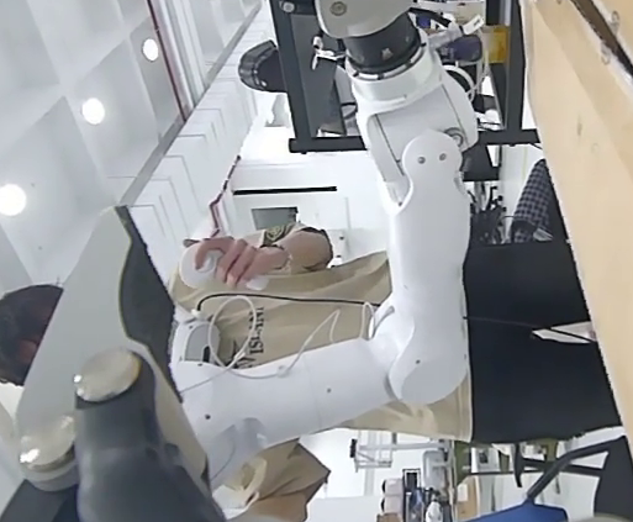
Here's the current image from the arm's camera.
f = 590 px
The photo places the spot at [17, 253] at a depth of 468.9cm.
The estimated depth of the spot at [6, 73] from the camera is 450.5cm.
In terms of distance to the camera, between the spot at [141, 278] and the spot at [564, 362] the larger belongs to the spot at [564, 362].
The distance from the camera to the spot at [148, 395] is 8.8cm.
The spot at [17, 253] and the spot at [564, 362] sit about 440.3cm from each other.
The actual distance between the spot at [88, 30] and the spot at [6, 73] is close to 82.4cm.
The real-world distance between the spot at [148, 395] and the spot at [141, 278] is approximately 2.8cm.
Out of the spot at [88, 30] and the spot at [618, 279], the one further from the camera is the spot at [88, 30].
